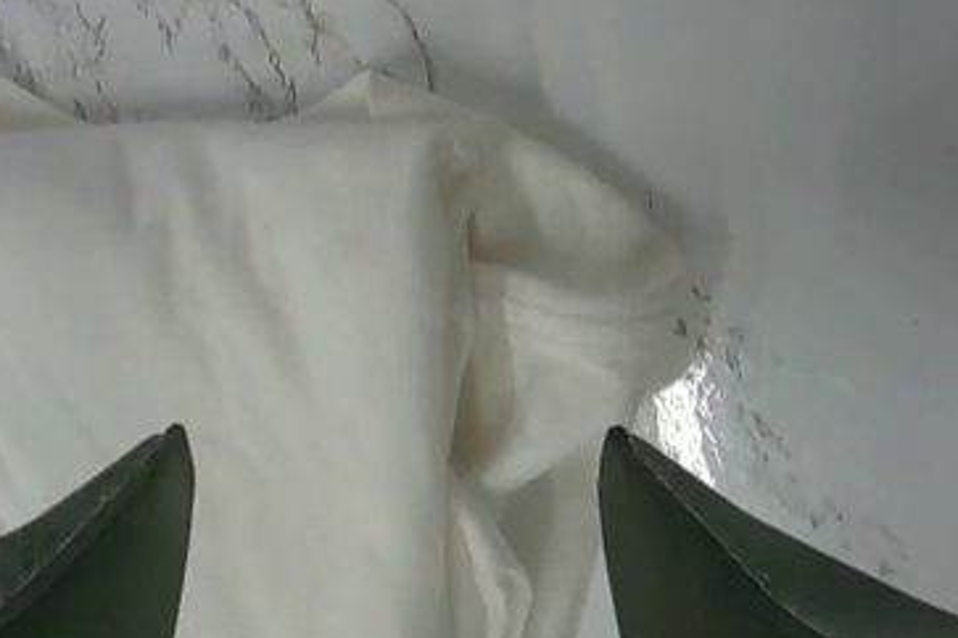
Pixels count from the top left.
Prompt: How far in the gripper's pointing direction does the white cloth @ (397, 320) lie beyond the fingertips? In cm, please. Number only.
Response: 4.9

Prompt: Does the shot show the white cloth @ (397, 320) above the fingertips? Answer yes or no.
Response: Yes.

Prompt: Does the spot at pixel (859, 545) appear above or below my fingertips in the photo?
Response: Below.

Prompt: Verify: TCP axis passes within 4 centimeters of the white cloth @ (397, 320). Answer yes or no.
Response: Yes.

